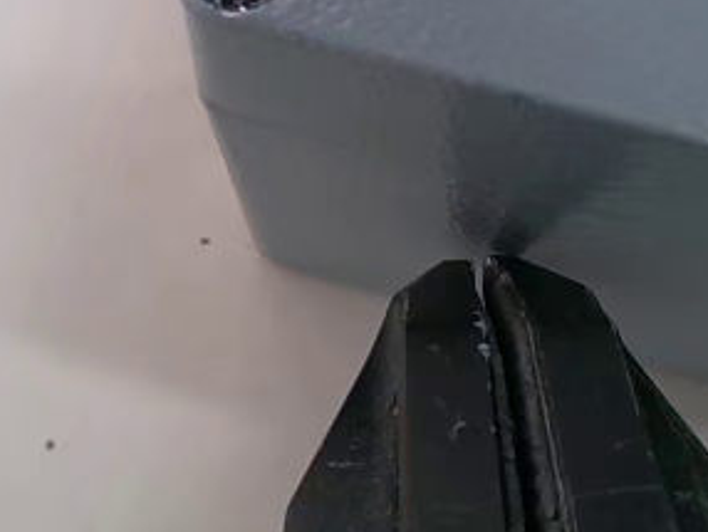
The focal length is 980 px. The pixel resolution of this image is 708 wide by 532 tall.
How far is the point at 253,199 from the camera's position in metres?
0.101

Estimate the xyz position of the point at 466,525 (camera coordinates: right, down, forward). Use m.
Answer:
(0.007, 0.016, 0.061)

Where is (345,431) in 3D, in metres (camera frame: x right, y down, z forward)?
(-0.001, 0.012, 0.072)

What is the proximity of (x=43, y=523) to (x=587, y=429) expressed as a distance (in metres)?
0.073

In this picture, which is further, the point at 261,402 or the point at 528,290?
the point at 261,402

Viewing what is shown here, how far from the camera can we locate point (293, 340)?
12.2 cm

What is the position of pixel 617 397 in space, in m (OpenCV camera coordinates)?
(0.020, 0.010, 0.073)

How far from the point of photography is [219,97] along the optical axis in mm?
84

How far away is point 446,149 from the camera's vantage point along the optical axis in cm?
8.1

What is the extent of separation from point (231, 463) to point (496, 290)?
4.5 centimetres

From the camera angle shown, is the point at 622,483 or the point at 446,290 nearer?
the point at 622,483

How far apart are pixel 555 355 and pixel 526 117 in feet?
0.062

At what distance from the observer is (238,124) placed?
8.7cm

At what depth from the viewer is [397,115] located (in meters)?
0.078

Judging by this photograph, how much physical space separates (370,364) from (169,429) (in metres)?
0.047

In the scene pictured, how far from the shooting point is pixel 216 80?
0.268 ft

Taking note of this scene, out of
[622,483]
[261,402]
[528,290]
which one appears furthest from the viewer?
[261,402]

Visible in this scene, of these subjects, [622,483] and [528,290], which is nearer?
[622,483]

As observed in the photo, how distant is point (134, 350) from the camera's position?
0.401 ft

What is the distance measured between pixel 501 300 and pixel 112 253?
0.058m

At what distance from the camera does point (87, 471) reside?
11.8cm

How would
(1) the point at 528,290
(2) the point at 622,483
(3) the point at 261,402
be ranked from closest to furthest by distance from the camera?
(2) the point at 622,483 → (1) the point at 528,290 → (3) the point at 261,402
